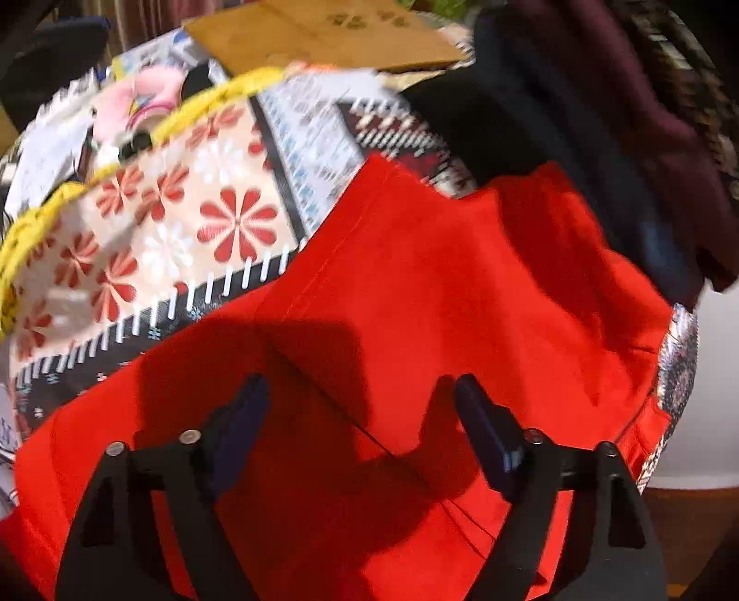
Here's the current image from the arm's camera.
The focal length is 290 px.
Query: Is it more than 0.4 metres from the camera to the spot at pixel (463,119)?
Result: no
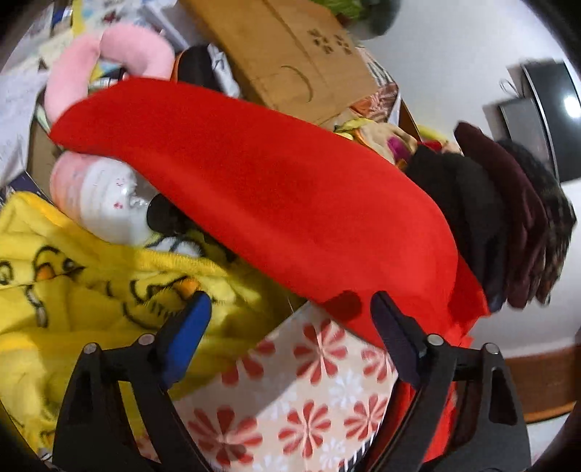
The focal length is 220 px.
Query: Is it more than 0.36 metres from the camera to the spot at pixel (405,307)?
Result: no
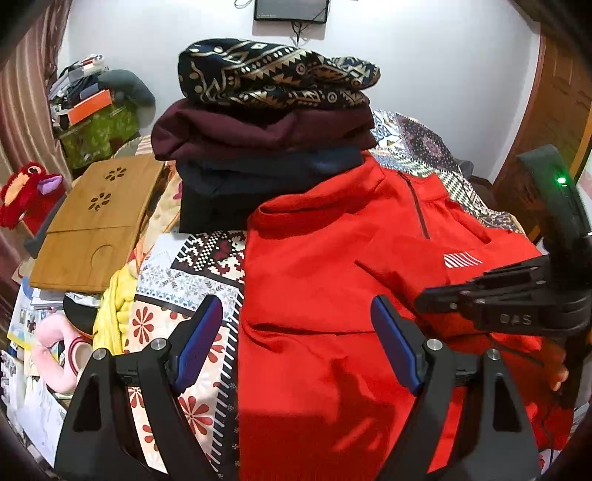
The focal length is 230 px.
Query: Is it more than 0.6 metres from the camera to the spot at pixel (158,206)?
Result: no
